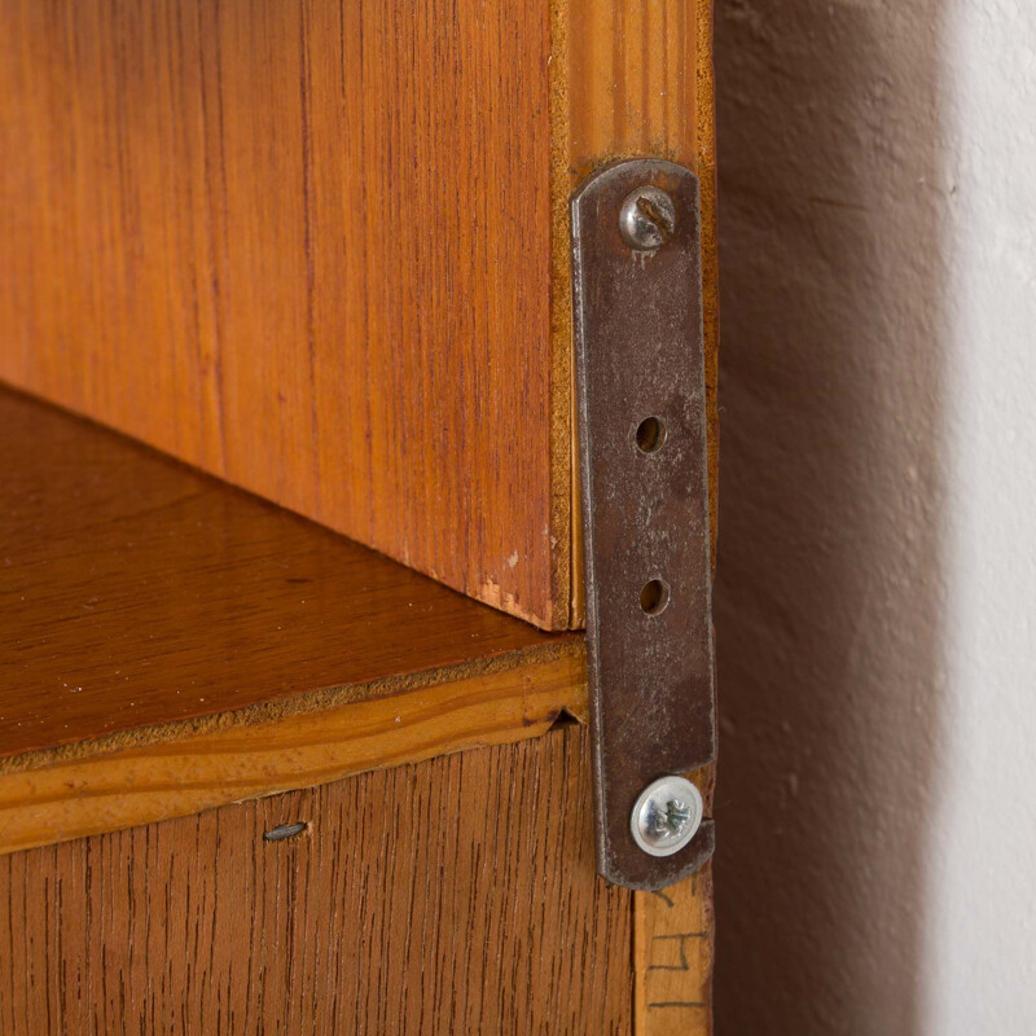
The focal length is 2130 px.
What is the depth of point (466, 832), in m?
0.242
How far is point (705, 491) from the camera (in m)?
0.250
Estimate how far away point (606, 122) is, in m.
0.238
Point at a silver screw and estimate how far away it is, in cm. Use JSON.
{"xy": [666, 816], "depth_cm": 25.1}
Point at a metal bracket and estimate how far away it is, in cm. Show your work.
Position in the image: (644, 516)
Endpoints: (639, 158), (654, 889)
Span in the image = √((654 − 639)² + (889 − 158)²) = 731 px
Real span ≈ 8.4 cm
Distance = focal length × real span ÷ span in the image = 2130 × 8.4 ÷ 731 = 24.5 cm
